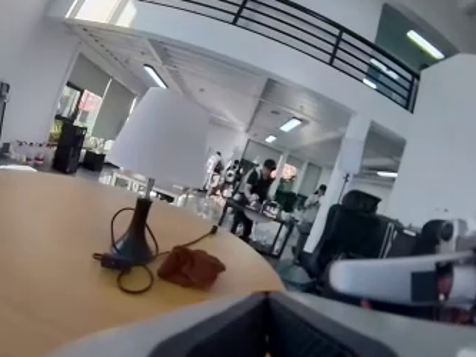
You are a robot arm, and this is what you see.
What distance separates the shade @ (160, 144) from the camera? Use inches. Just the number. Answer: 13.8
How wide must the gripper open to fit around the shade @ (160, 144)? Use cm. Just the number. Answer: 15.7
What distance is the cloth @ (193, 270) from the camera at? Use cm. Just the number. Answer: 39.7
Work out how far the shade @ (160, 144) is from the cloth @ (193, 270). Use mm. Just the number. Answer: 246
